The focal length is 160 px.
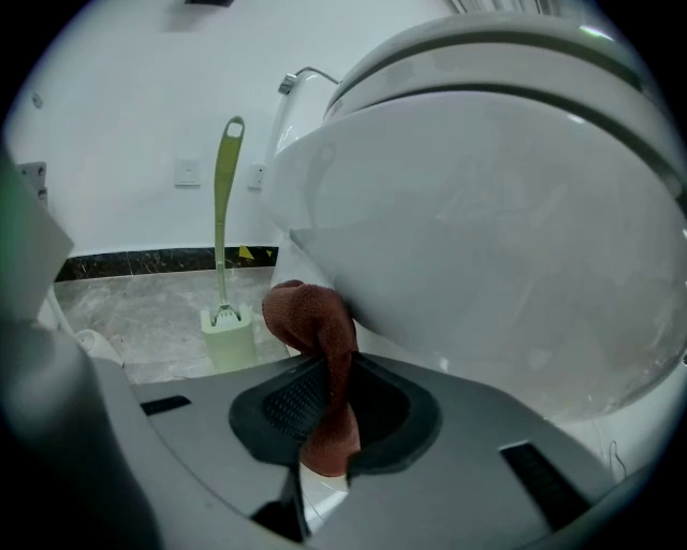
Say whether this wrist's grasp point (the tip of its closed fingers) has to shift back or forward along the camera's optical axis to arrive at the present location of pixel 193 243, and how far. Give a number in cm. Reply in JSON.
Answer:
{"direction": "forward", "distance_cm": 35.7}

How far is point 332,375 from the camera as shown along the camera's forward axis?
0.09m

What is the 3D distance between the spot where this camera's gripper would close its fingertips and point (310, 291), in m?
0.04

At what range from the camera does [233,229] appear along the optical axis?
53.2 centimetres

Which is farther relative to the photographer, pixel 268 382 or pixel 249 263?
pixel 249 263

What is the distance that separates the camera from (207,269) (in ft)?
1.75

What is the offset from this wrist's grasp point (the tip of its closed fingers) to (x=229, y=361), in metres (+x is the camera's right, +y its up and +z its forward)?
(-0.220, -0.121, 0.159)

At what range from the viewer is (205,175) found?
389 millimetres

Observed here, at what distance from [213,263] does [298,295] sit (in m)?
0.65

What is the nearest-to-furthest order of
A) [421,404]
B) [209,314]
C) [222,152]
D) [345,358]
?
[421,404] < [345,358] < [222,152] < [209,314]

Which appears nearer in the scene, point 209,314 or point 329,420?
point 329,420

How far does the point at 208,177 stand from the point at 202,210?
0.364 feet

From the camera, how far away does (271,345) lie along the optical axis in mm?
362

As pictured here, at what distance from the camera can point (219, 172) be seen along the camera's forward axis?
0.15m

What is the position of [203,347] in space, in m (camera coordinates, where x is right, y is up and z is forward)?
(-0.319, -0.167, 0.288)

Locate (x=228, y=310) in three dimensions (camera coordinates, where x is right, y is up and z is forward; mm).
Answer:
(-226, -72, 279)

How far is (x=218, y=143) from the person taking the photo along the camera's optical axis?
361 mm

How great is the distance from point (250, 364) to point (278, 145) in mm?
432

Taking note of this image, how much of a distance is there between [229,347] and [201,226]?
464mm

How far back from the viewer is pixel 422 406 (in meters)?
0.05

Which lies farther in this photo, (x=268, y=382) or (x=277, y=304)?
(x=277, y=304)

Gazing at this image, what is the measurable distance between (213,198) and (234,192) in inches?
3.02

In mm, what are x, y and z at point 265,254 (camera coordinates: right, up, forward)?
(-328, 88, 654)

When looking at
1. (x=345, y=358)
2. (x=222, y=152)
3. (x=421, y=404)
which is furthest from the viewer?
(x=222, y=152)

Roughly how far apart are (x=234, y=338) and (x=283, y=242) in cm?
29.1

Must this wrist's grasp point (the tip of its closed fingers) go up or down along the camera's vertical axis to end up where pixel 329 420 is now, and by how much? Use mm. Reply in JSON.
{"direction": "down", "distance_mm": 51}

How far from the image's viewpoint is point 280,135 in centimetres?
21.9
